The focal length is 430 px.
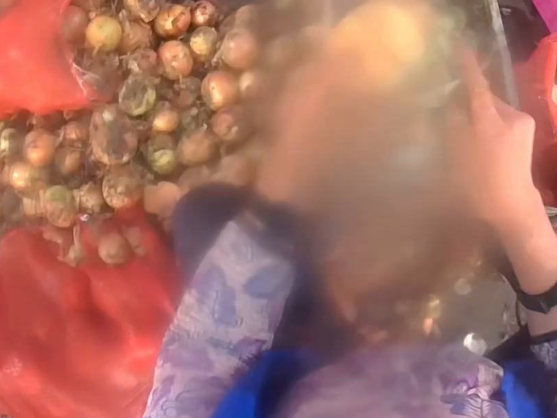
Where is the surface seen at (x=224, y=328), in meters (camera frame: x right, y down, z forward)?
(-0.054, 0.114, 0.394)

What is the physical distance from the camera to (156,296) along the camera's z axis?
742 millimetres

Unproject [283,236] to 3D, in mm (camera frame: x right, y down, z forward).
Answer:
(4, 27, 423)

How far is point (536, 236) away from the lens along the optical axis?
340 mm

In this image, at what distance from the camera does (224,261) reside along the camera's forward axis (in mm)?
405

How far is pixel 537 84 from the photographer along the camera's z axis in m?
0.574

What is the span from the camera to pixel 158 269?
0.758 metres

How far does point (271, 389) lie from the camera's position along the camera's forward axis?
1.109 ft

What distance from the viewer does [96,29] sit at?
774mm

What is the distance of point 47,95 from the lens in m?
0.757

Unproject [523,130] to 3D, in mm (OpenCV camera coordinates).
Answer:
(219, -68, 331)

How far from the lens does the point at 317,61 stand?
820mm
